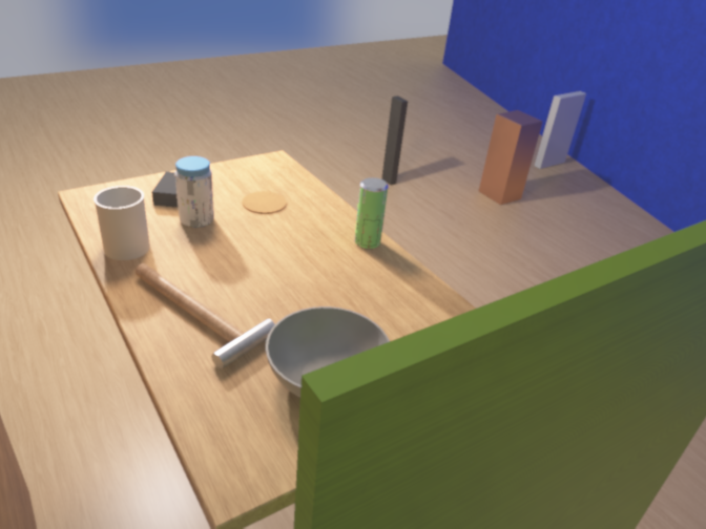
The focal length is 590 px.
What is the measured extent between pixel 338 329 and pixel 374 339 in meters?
0.062

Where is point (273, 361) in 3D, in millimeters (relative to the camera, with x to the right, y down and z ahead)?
(-113, 139, 833)

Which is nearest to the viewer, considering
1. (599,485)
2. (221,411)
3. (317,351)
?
(599,485)

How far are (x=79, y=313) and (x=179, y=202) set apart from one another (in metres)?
1.408

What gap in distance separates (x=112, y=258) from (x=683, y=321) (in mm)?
906

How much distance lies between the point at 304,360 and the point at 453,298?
0.315 m

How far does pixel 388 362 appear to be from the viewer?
308 mm

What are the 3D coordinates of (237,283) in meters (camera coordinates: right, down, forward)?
(-0.204, 0.034, 1.030)

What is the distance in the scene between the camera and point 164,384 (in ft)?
2.695

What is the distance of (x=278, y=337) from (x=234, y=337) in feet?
0.236

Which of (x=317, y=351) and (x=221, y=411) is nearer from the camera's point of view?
(x=221, y=411)

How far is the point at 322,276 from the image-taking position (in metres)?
1.071

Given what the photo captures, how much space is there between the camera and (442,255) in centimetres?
287.7

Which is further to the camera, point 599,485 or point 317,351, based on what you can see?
point 317,351

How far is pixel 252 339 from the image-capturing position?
0.883 m

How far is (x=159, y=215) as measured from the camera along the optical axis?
1.197m

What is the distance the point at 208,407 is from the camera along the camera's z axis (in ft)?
2.609

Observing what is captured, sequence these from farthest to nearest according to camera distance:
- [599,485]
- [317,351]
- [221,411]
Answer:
[317,351] > [221,411] > [599,485]

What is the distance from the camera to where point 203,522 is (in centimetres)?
162.8

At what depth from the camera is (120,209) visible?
100.0 cm

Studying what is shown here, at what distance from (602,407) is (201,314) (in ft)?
2.010

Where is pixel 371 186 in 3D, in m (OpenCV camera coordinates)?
(0.034, -0.145, 1.090)
